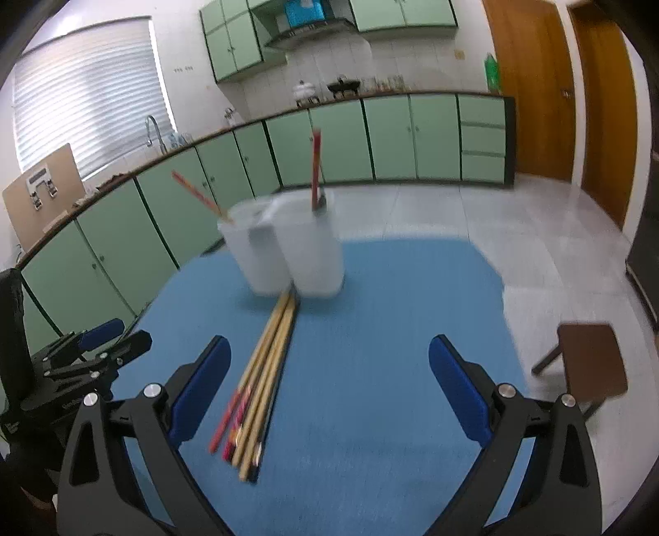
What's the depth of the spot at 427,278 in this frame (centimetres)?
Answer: 32.8 cm.
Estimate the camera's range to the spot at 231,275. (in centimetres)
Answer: 43.0 cm.
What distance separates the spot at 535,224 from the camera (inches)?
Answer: 46.5 in.
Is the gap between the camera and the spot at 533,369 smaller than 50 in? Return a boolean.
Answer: True
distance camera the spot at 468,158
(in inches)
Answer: 62.1 in.
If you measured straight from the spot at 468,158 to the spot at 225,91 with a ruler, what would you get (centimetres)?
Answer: 246.3 cm.
